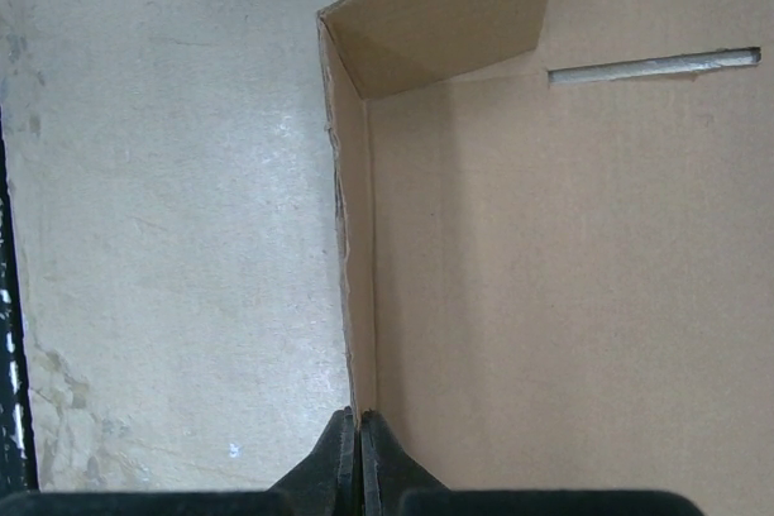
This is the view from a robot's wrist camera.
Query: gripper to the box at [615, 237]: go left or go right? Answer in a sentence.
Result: To center on the box at [615, 237], the arm must translate right.
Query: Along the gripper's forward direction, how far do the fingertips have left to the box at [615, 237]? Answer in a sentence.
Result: In the gripper's forward direction, the gap from the tips to the box at [615, 237] measures 5.2 cm.
